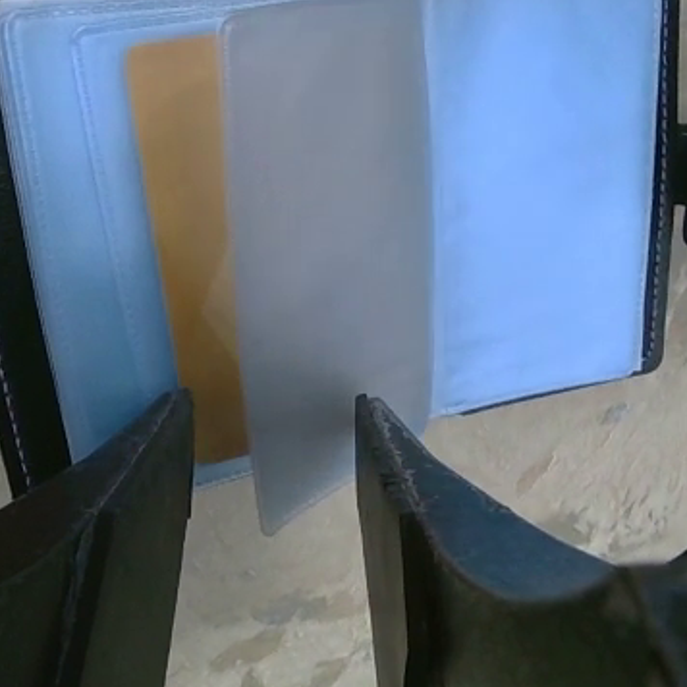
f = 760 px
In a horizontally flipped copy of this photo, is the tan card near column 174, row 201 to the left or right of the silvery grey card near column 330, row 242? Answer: right
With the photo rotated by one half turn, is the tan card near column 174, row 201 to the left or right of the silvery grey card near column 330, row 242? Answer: right
